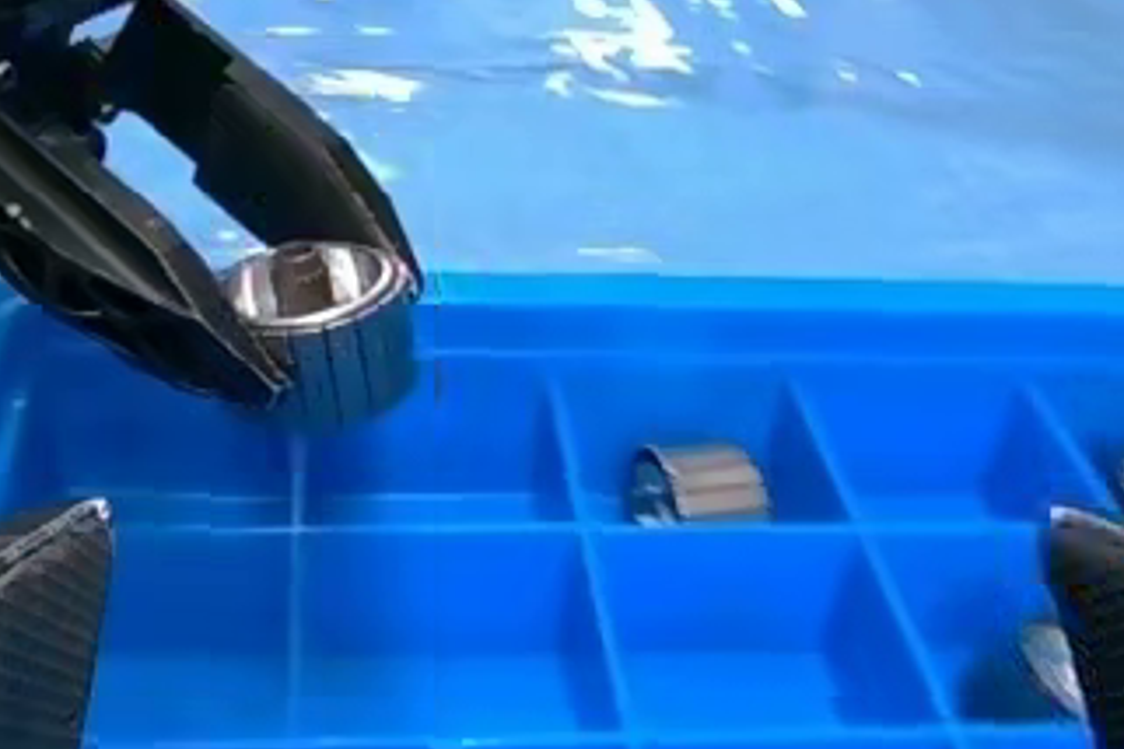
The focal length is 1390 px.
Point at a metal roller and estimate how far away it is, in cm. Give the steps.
Location: (330, 302)
Endpoints: (303, 243), (368, 413)
Size in the image = √((368 - 303)² + (413 - 243)²) = 182 px
True size ≈ 3.2 cm
Distance = focal length × true size / size in the image = 1390 × 3.2 / 182 = 24.4 cm
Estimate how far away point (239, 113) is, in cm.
26.2
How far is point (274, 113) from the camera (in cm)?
26.0
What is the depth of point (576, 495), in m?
0.271
